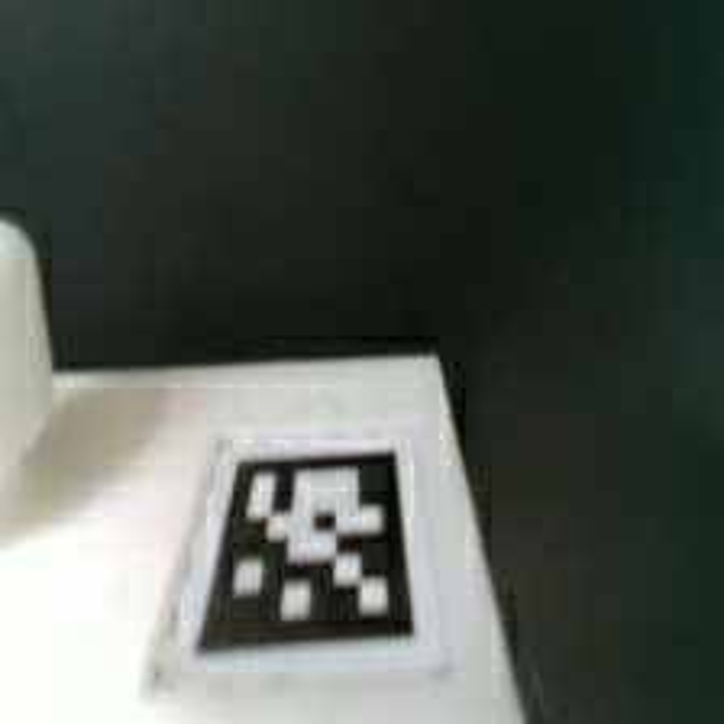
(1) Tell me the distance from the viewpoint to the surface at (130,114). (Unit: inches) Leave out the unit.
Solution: 3.3
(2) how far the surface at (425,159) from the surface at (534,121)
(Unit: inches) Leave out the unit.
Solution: 0.8
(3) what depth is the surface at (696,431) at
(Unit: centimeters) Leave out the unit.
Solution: 10.4
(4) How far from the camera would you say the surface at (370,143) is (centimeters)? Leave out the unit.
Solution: 8.8
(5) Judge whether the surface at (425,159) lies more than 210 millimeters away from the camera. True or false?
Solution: False
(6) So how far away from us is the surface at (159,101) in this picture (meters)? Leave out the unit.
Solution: 0.084
